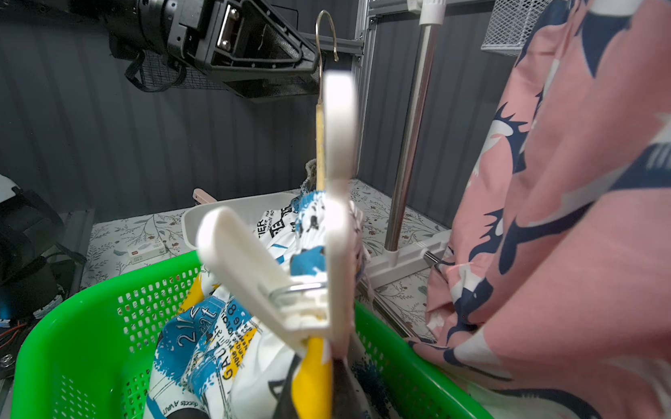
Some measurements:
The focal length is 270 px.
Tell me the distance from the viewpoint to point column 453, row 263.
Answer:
approximately 37.0 centimetres
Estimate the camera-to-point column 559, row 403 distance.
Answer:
approximately 16.3 centimetres
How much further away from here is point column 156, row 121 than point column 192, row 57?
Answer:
approximately 41.0 centimetres
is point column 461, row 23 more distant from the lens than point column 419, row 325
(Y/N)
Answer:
Y
